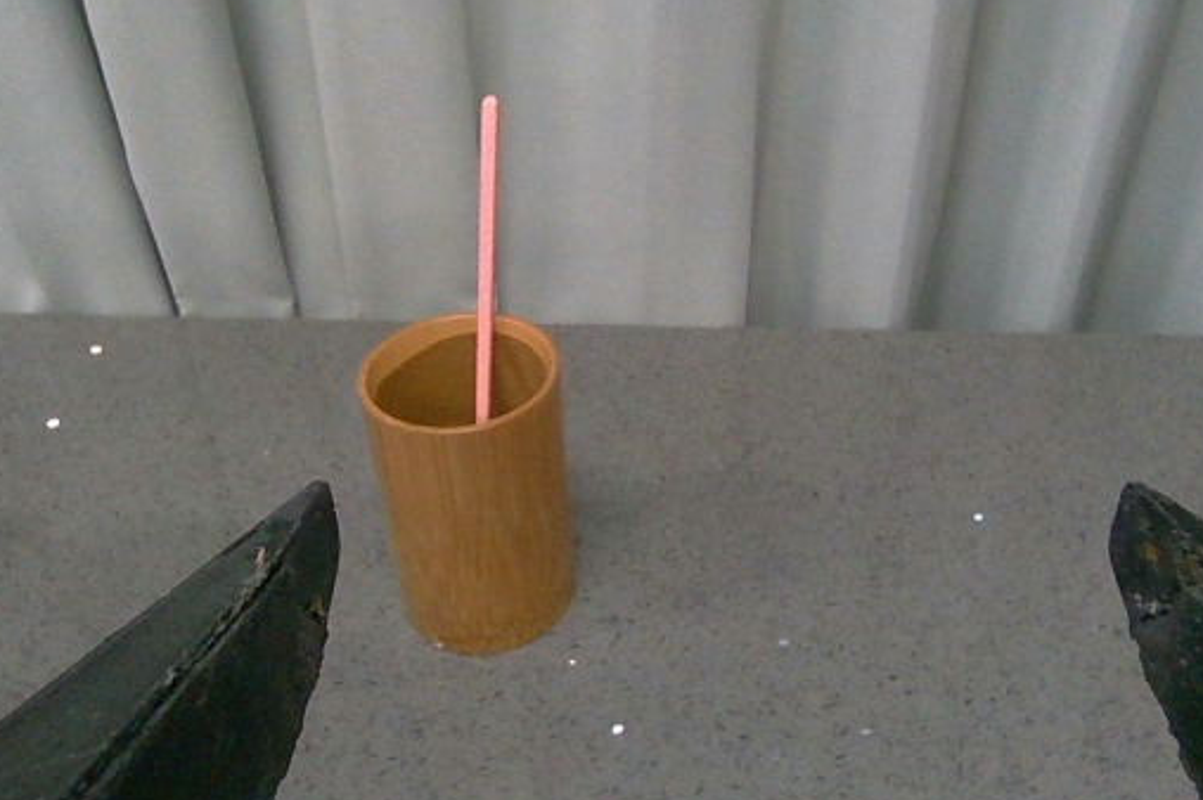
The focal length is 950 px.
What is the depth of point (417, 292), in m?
0.644
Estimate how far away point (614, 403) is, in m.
0.577
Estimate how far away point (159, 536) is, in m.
0.483
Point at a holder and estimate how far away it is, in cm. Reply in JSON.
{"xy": [474, 500], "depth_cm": 36.9}
